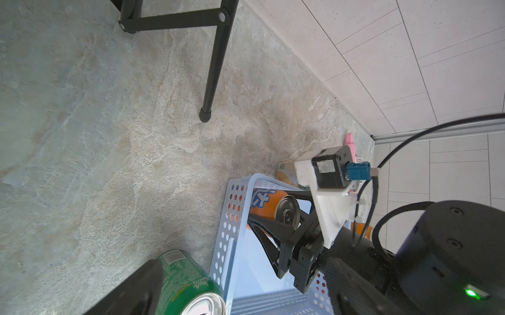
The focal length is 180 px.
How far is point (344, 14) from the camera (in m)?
0.358
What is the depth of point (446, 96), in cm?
50.7
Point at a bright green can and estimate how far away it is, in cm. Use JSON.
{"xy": [192, 293], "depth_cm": 16.7}
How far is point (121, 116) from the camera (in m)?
0.224
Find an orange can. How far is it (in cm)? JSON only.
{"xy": [274, 205], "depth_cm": 23.2}
